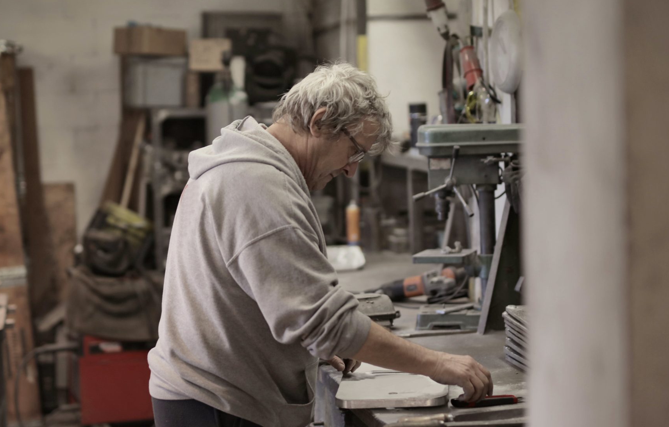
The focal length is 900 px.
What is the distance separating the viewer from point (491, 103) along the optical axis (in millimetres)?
2970

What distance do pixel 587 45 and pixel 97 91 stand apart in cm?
456

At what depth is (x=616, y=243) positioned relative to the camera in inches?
40.3

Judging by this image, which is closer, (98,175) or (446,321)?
(446,321)

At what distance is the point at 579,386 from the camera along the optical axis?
1.10m

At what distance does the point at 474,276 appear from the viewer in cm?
266

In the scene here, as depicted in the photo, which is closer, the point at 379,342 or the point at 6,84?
the point at 379,342

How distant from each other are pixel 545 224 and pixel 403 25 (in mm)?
3567

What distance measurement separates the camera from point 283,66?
5.02 metres

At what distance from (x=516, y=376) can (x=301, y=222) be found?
2.25 feet

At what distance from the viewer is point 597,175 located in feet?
3.46

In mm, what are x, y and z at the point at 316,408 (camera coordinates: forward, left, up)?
(2236, 44, -486)

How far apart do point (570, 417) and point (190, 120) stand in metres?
4.34

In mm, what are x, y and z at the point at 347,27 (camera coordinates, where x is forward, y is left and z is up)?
(4746, -67, 961)

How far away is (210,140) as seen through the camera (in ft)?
16.3

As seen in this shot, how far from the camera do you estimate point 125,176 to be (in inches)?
208

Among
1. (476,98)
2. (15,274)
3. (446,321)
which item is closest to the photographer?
(446,321)

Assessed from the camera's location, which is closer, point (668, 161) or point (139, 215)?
point (668, 161)

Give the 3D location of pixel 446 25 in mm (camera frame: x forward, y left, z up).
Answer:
(3297, -396, 672)

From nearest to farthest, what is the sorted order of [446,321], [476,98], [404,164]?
[446,321]
[476,98]
[404,164]

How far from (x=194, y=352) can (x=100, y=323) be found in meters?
2.89

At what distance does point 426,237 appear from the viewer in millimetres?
3956

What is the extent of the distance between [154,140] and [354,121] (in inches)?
125
